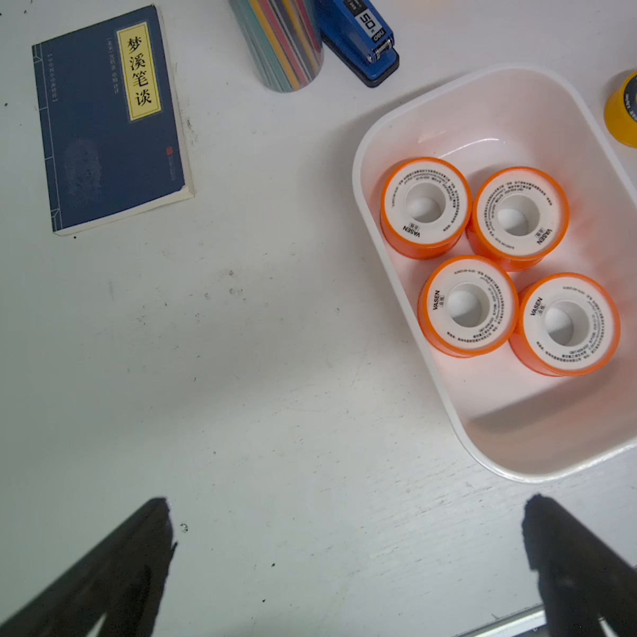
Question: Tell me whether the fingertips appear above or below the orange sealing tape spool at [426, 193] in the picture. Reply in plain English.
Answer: The fingertips appear below the orange sealing tape spool at [426, 193] in the picture.

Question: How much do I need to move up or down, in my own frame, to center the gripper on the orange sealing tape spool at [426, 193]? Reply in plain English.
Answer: In the wrist camera image, the vertical offset of the orange sealing tape spool at [426, 193] from the gripper's pointing line is 40 millimetres up.

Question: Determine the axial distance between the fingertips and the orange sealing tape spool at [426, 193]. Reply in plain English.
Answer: The orange sealing tape spool at [426, 193] lies ahead of the gripper tips, along the gripper axis, by 233 millimetres.

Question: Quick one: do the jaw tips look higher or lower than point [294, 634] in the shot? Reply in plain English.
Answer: The jaw tips are higher in the shot.

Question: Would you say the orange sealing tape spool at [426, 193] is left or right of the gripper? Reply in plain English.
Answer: To reach the orange sealing tape spool at [426, 193], the hand has to go right.

